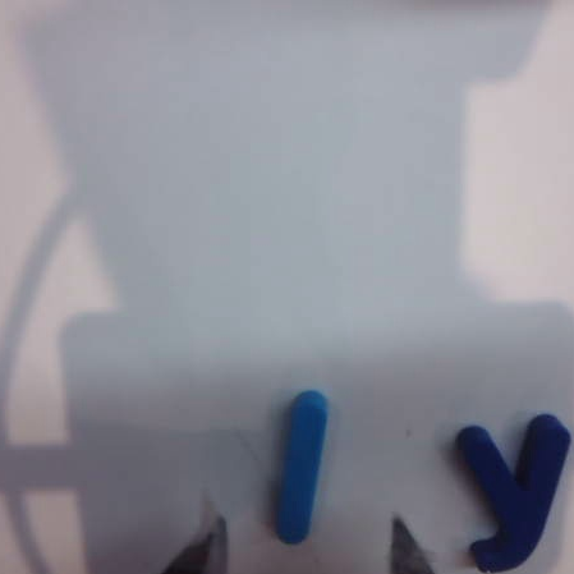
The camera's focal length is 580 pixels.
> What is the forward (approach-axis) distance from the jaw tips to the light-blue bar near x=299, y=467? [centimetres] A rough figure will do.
roughly 2 cm
